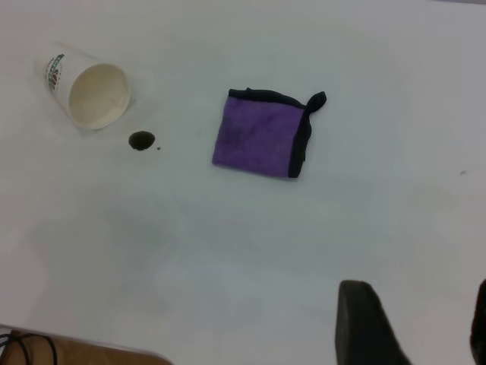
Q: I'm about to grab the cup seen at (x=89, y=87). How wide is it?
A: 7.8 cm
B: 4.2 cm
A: A
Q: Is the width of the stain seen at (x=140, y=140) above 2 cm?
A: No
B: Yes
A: B
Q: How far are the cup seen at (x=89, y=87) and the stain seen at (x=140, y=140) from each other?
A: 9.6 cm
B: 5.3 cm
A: A
